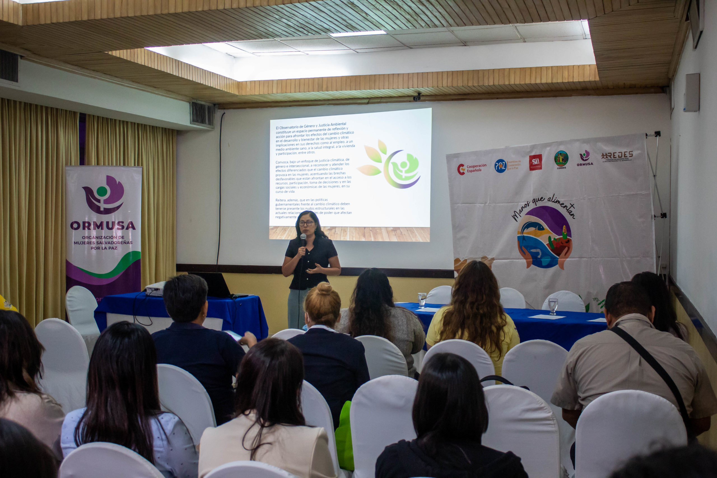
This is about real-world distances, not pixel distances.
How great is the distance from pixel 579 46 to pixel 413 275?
2.90m

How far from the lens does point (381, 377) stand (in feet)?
6.52

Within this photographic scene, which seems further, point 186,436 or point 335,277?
point 335,277

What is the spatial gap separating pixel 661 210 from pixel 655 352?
3810 mm

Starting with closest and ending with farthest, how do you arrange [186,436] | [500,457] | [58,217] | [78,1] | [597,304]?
[500,457]
[186,436]
[78,1]
[597,304]
[58,217]

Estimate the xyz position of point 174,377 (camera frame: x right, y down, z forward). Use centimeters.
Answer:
(-71, 54, 217)

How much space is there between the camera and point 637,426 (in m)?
1.75

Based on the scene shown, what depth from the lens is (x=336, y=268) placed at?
5199 mm

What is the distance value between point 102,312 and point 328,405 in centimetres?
368

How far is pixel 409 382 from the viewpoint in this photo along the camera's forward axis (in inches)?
77.0

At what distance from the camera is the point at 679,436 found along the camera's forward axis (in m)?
1.71

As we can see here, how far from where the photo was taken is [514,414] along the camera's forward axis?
74.5 inches

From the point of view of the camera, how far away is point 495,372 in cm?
299

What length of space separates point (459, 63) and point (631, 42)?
212 centimetres

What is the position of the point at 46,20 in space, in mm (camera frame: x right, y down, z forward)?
(-2216, -1555, 3986)

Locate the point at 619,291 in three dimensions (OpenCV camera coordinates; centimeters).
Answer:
(108, 22, 232)

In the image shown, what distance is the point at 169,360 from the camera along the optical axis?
2.37m

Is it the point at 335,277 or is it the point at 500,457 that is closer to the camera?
the point at 500,457

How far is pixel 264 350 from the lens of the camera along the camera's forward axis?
1582 millimetres

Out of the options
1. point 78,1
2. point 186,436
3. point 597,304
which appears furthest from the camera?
point 597,304

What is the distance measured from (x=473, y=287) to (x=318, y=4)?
2.06 metres

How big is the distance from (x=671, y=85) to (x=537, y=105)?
1.23 m

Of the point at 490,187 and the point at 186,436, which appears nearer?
the point at 186,436
